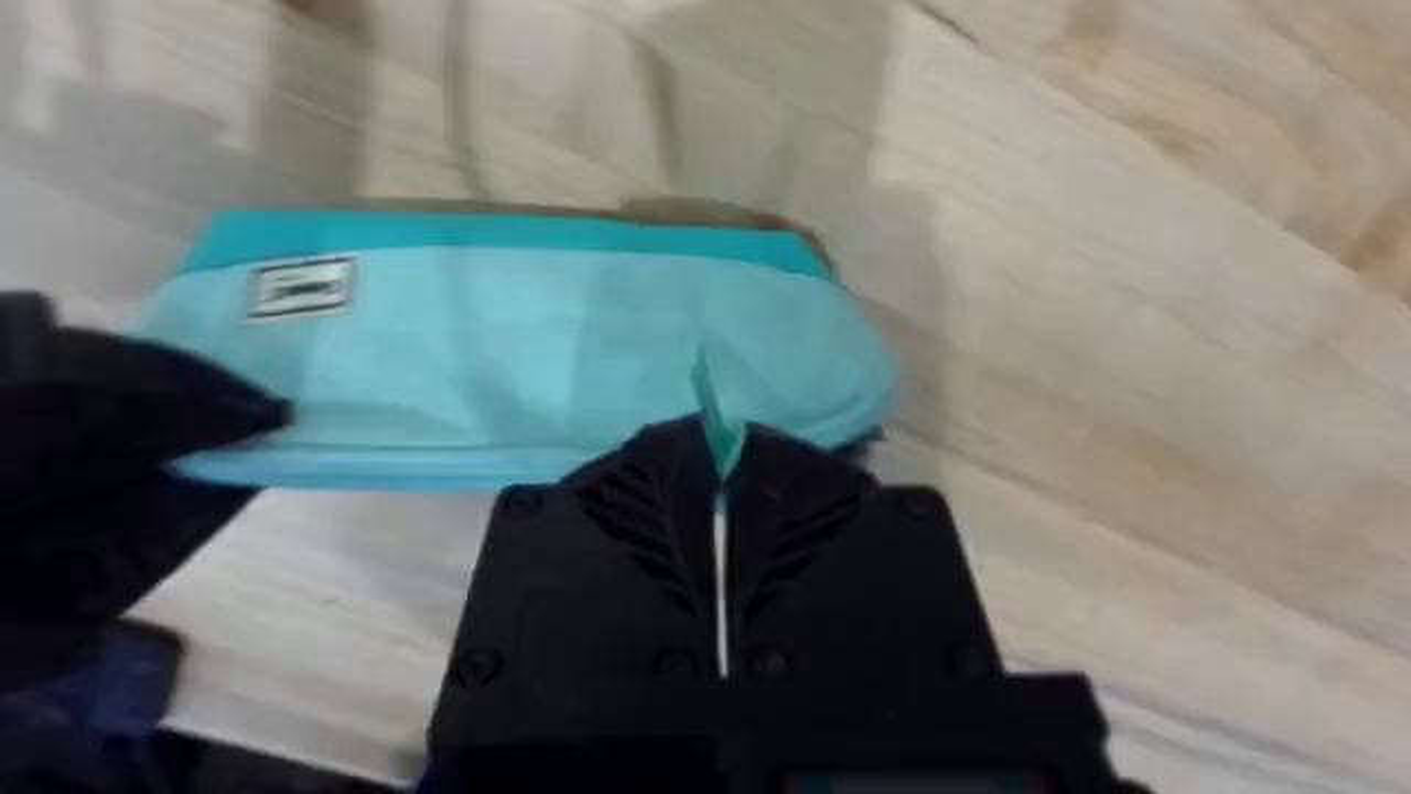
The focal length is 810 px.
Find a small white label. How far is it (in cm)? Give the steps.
Pixel: (300, 287)
Opposite edges: (251, 293), (354, 281)
Apparent size = √((354 − 251)² + (293 − 281)²) = 104 px
Actual size ≈ 3.2 cm
Depth = focal length × actual size ÷ apparent size = 810 × 3.2 ÷ 104 = 24.9 cm
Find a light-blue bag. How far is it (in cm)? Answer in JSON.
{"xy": [477, 342], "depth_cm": 23.6}
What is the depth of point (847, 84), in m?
0.263
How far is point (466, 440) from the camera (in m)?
0.224
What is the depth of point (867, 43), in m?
0.256
